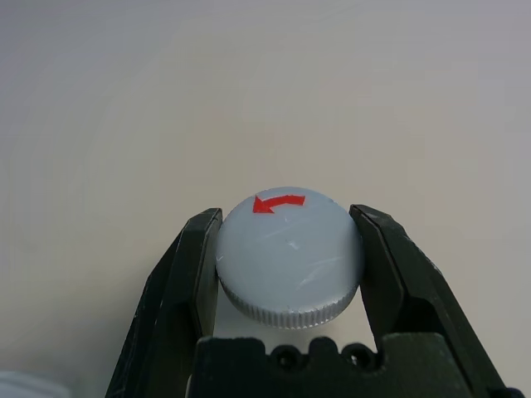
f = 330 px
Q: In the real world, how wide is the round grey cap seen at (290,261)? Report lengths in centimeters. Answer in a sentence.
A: The width across the round grey cap seen at (290,261) works out to 4.6 centimetres.
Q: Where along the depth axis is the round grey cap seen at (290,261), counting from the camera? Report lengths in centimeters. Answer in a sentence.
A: The estimated depth of the round grey cap seen at (290,261) from the camera is 10.0 centimetres.
